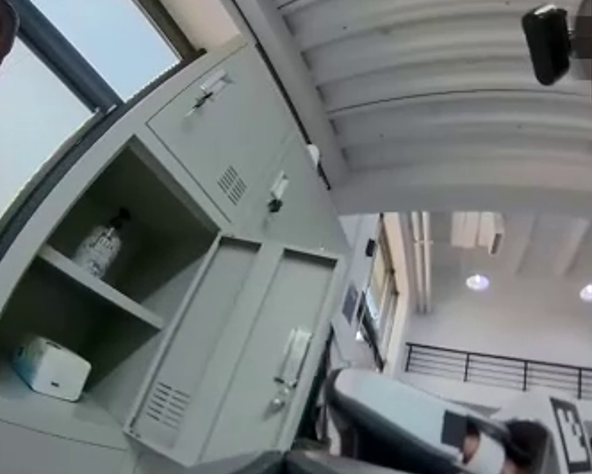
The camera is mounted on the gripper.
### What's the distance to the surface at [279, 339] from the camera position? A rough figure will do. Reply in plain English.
The surface at [279, 339] has a depth from the camera of 0.40 meters.

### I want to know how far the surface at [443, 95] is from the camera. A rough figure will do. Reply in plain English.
Measured from the camera, the surface at [443, 95] is 1.46 meters away.

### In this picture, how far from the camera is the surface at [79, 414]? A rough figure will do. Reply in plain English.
The camera sees the surface at [79, 414] at a depth of 0.27 meters.

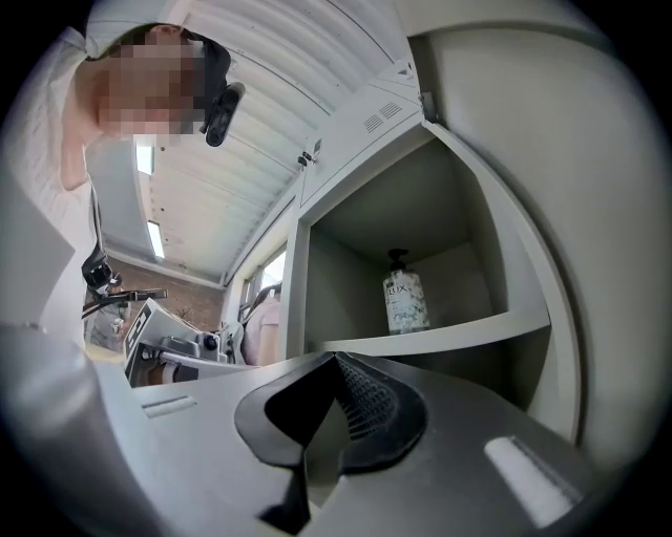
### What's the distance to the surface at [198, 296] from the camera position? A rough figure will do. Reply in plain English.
The surface at [198, 296] has a depth from the camera of 3.47 meters.

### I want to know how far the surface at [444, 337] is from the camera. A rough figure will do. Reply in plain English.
Measured from the camera, the surface at [444, 337] is 0.12 meters away.

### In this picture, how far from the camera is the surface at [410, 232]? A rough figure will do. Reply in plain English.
The camera sees the surface at [410, 232] at a depth of 0.36 meters.

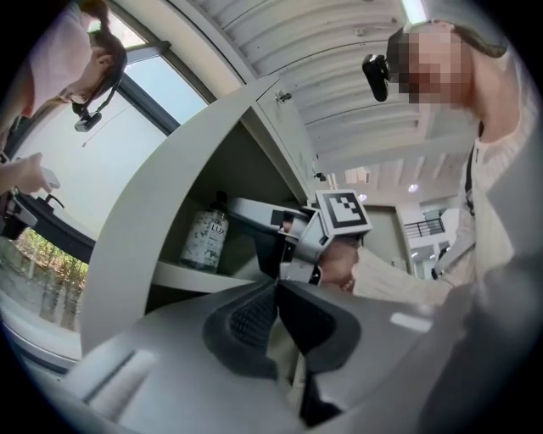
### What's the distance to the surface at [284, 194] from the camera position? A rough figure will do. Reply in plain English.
The surface at [284, 194] has a depth from the camera of 0.35 meters.

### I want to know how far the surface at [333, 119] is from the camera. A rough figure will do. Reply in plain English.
Measured from the camera, the surface at [333, 119] is 1.21 meters away.

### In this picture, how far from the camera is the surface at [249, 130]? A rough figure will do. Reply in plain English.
The camera sees the surface at [249, 130] at a depth of 0.17 meters.

